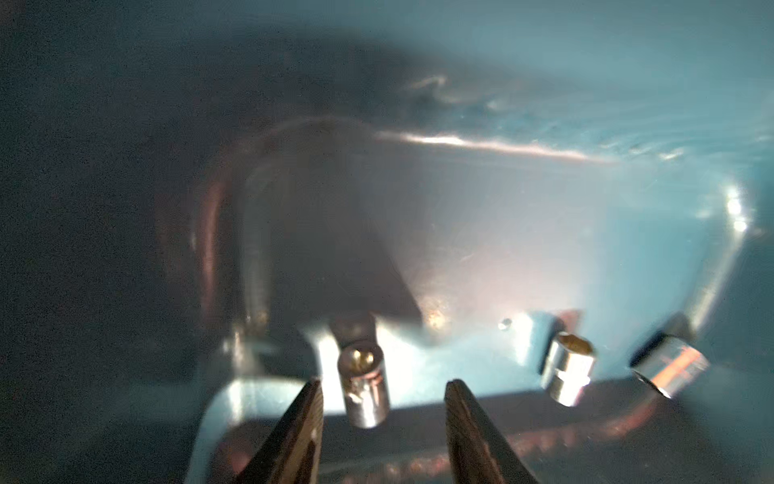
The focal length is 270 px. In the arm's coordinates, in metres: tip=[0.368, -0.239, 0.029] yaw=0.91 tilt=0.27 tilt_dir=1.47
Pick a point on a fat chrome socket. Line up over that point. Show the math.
Fat chrome socket: at (571, 358)
Where the gripper would land: (381, 385)
Gap right in the picture ~ 0.080 m
Gap up in the picture ~ -0.002 m
Picture right, in the arm's axes = (cos(yaw), sin(yaw)) = (cos(0.91), sin(0.91)) = (0.614, 0.790)
Picture up, in the arm's axes = (-sin(yaw), cos(yaw)) = (-0.790, 0.614)
Move = gap right * picture right + gap up * picture up = 0.080 * (0.614, 0.790) + (-0.002) * (-0.790, 0.614) = (0.051, 0.062) m
Target = tip + move = (0.368, -0.239) + (0.051, 0.062) = (0.419, -0.177) m
Length of the move = sqrt(0.051**2 + 0.062**2) = 0.080 m
Lined up before the move (within 0.02 m)? 0.080 >= 0.02, so no
